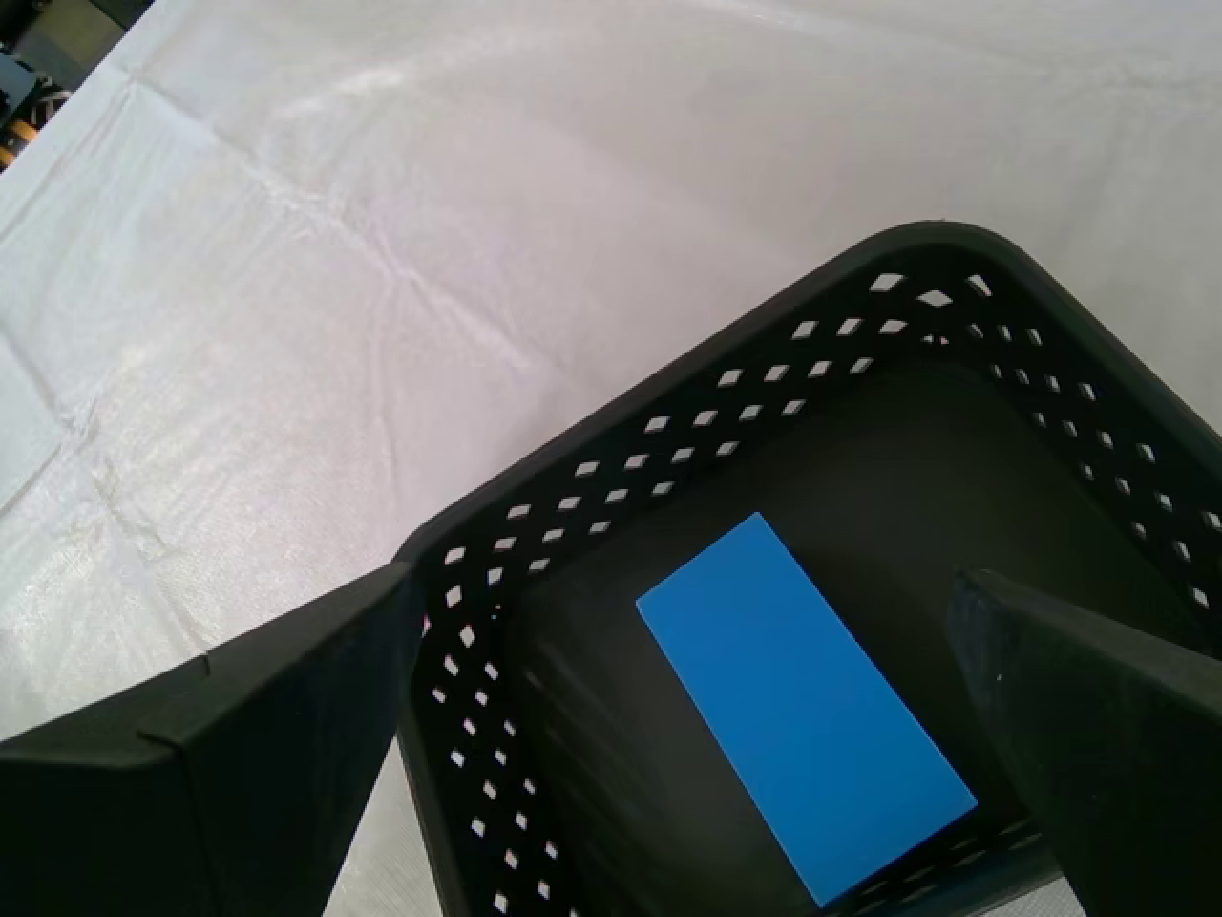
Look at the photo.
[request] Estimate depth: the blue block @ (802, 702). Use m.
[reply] 0.178 m
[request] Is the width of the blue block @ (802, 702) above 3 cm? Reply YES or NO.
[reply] YES
